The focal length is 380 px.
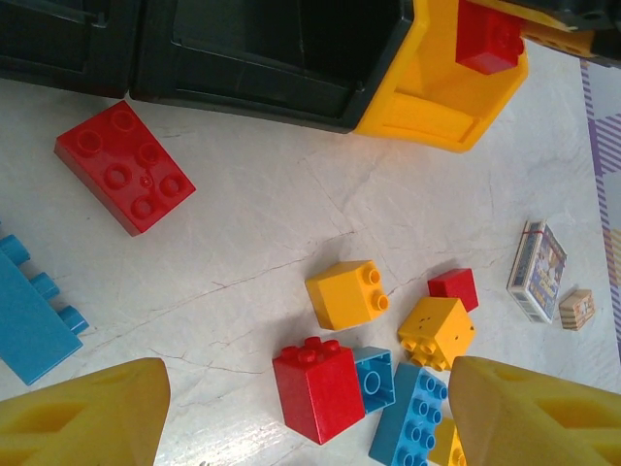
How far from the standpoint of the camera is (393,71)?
0.656ft

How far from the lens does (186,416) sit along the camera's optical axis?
0.179 metres

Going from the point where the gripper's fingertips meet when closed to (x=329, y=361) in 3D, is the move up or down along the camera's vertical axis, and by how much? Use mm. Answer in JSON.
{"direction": "down", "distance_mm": 29}

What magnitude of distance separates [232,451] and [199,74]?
0.179 metres

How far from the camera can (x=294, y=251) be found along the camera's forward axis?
0.735 feet

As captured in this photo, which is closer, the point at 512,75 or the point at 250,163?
the point at 250,163

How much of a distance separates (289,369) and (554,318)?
36.2cm

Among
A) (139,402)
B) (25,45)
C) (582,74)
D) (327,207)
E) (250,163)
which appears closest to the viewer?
(139,402)

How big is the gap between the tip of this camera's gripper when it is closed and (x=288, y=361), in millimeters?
111

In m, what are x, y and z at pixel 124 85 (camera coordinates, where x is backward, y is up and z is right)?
(-0.145, 0.057, -0.069)

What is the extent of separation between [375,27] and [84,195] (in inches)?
6.36

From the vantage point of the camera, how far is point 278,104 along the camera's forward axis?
186 mm

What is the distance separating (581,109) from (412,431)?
533mm

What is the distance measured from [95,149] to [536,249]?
383 millimetres

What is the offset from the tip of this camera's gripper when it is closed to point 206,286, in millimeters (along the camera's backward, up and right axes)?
(-98, 9, -50)

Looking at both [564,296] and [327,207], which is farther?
[564,296]

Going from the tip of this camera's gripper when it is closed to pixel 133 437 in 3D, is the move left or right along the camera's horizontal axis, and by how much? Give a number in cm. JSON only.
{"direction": "left", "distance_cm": 3.5}

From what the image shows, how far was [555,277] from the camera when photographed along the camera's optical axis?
38.8 cm

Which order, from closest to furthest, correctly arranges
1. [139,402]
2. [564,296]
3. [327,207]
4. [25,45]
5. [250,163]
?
[139,402] → [25,45] → [250,163] → [327,207] → [564,296]

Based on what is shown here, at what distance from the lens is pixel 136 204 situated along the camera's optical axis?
0.155 meters

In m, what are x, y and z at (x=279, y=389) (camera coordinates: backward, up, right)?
(-0.206, -0.084, -0.014)

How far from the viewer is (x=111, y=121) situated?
0.152 metres

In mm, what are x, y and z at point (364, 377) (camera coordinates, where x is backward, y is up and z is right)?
(-218, -82, 34)

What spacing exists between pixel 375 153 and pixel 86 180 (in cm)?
18.7

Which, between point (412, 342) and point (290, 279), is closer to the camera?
point (290, 279)

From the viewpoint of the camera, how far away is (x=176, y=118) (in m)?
0.190

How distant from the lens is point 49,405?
7.0cm
